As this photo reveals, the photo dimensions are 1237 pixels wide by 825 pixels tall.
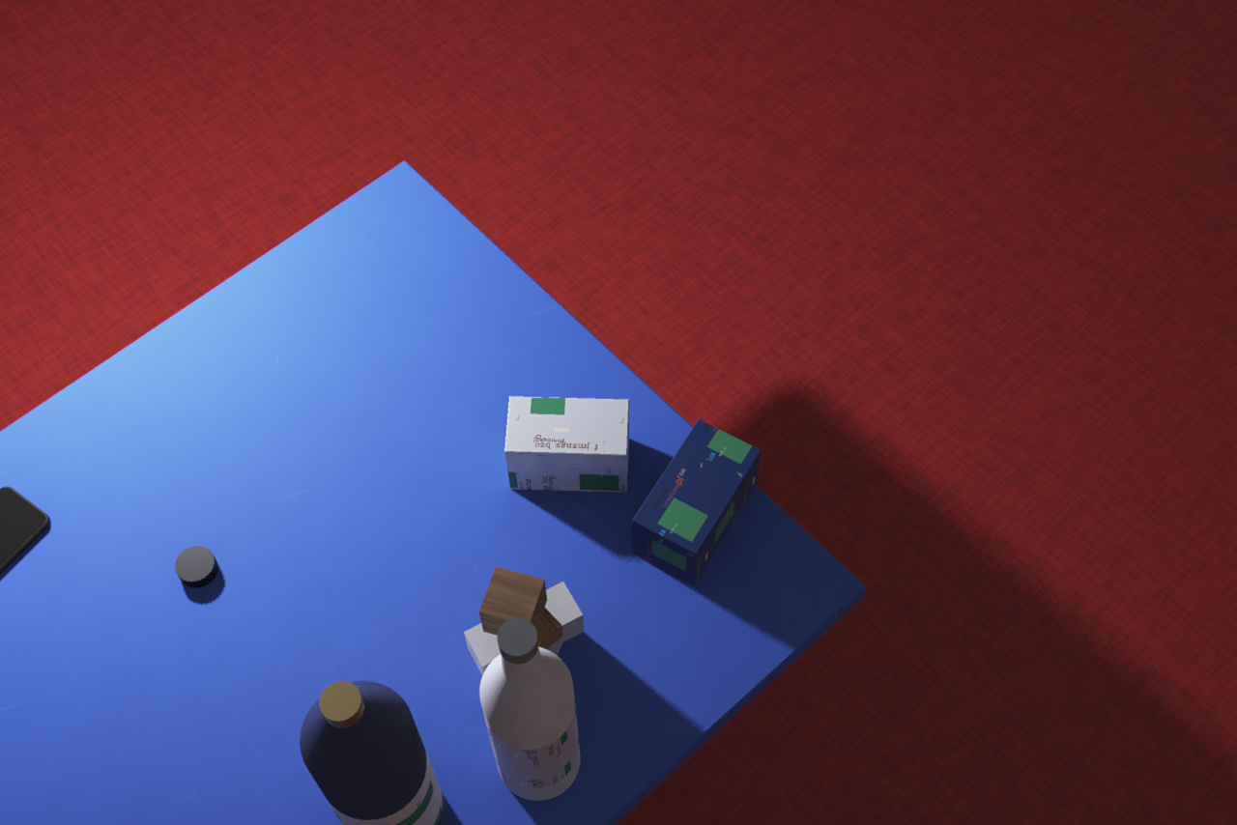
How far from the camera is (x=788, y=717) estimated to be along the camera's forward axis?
79.71 inches

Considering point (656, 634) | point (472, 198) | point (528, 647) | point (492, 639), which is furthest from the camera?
point (472, 198)

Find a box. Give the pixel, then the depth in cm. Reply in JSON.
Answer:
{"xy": [567, 443], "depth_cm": 144.6}

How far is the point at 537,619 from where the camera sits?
1.302 meters

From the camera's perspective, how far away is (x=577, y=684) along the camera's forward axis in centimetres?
140.6

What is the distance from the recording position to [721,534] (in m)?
1.462

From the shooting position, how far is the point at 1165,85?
2.591 metres

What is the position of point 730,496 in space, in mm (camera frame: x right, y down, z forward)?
(106, 80, 1423)

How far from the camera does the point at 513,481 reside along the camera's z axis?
4.907ft

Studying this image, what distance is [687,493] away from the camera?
1.425m

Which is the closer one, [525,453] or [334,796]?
[334,796]

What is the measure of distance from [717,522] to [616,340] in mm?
951

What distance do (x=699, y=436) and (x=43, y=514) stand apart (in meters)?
0.658

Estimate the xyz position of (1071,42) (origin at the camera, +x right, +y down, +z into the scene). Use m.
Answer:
(0.801, -0.656, 2.643)

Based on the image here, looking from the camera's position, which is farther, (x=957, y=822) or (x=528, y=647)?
(x=957, y=822)

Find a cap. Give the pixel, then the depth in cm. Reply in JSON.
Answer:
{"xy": [196, 566], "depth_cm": 145.3}

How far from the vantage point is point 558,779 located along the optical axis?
131.3 centimetres

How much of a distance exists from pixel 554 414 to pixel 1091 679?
0.991 metres

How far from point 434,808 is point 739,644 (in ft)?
1.093
